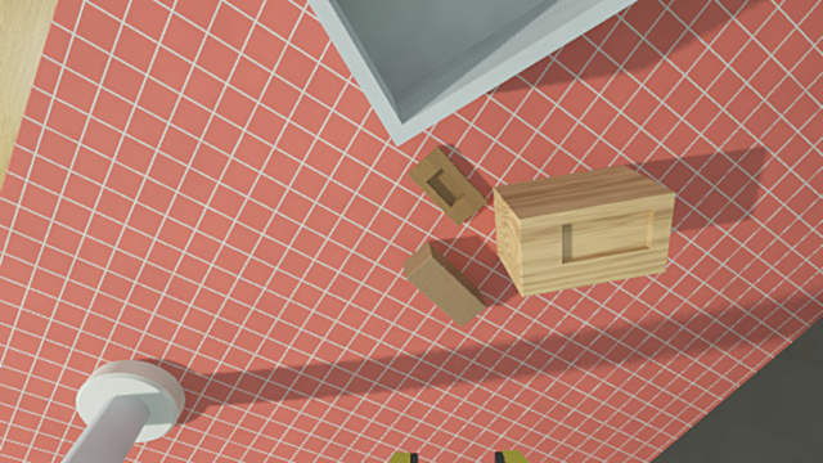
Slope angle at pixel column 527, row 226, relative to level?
About 0°

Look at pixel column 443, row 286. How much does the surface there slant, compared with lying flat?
About 0°

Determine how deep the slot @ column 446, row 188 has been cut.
About 0.007 m

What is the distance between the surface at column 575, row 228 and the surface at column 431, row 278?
About 0.122 m

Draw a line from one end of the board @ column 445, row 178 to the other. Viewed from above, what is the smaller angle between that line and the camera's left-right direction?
About 47°

